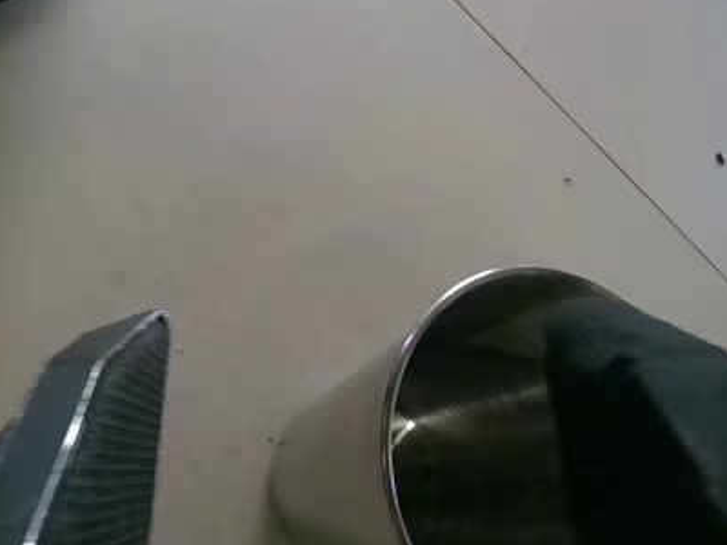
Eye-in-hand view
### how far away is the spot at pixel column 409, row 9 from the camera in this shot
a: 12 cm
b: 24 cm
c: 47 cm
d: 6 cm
b

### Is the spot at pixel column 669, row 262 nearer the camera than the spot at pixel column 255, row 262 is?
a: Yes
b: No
b

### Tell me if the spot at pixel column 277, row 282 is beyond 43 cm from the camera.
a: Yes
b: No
b

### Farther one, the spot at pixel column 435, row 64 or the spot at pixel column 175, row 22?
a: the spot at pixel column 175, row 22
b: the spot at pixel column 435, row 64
b

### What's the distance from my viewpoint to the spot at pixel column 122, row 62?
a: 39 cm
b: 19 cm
b

